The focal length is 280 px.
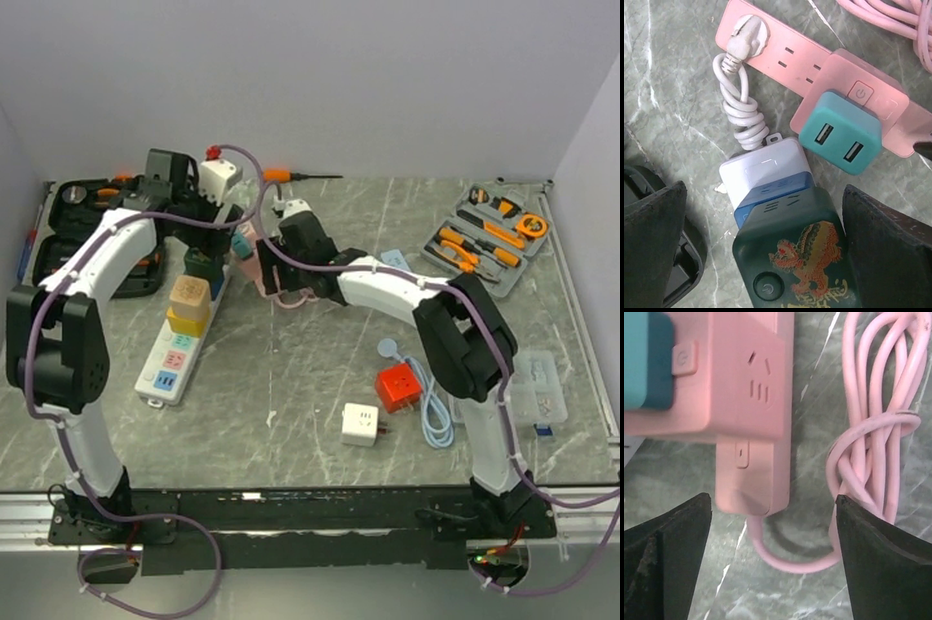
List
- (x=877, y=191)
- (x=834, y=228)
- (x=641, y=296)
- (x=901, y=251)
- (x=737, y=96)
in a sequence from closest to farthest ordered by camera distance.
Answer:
(x=901, y=251), (x=641, y=296), (x=834, y=228), (x=737, y=96), (x=877, y=191)

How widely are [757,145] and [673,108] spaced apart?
10.0 centimetres

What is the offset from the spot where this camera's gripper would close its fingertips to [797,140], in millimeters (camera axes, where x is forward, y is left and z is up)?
(101, -24, 31)

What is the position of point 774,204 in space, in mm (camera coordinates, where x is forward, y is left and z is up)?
(168, 2, -31)

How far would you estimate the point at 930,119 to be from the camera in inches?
8.99

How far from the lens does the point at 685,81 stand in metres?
0.279

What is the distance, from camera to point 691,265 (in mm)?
280

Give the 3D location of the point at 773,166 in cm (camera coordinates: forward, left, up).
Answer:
(24.7, 0.4, -1.1)

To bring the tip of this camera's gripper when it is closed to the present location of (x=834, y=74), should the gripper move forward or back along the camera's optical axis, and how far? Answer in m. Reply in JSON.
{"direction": "forward", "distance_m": 0.026}

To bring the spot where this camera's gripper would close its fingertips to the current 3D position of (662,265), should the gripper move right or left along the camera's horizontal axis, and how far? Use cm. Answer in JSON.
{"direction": "left", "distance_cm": 4.1}

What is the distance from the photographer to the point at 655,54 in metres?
0.278

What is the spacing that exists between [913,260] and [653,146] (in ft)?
0.905

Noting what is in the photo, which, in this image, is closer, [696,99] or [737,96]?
[737,96]

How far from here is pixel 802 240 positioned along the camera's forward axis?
131mm

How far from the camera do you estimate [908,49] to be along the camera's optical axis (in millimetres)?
258

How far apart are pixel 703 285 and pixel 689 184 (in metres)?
0.114

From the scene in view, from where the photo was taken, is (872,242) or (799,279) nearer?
(872,242)

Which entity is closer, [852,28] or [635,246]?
[635,246]

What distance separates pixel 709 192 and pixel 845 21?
0.704ft

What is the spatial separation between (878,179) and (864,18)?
5.78 inches

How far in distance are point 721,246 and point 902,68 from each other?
25.4cm

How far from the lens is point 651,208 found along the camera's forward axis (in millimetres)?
105

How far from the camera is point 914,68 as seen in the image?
0.259 meters

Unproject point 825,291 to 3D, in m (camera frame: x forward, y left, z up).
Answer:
(0.133, -0.023, -0.067)

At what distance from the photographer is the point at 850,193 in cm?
13.0

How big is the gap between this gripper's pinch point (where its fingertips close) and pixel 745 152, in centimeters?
13.6

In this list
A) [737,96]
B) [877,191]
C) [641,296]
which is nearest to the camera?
[641,296]
